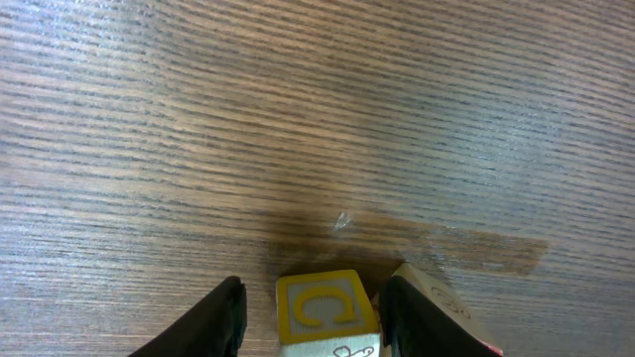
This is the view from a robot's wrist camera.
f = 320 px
- Compute the lateral displacement of the cube seen at column 327, row 318 from the center of the fingertips. No need to be exact.
- Right: 4 mm
- Find the depth of the cube seen at column 327, row 318.
a: 168 mm b: 96 mm
- b
- How far vertically does the cube seen at column 327, row 318 sit from the gripper's forward line, in the gripper's own frame? No need to be exact.
- Down: 8 mm
